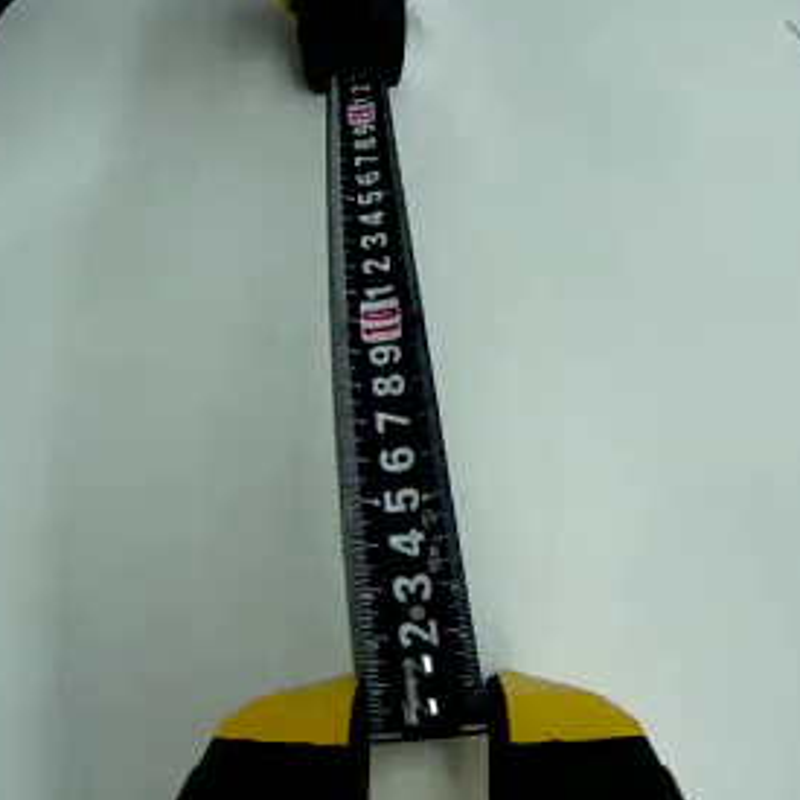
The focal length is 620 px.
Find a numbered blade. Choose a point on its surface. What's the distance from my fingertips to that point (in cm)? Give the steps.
Where the fingertips would meet: at (454, 669), depth ≈ 12.5 cm
Numbered blade: at (414, 638), depth ≈ 11.8 cm
Ahead = object depth − fingertip depth = 11.8 − 12.5 = -0.7 cm
Right of the fingertips ≈ -0.8 cm
Down from the fingertips ≈ -1.1 cm
Straight-line distance = √(ahead² + right² + down²) = √((-0.7)² + (-0.8)² + (-1.1)²) = 1.5 cm
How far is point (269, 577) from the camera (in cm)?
13.9
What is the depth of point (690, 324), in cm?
17.4
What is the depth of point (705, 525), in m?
0.144
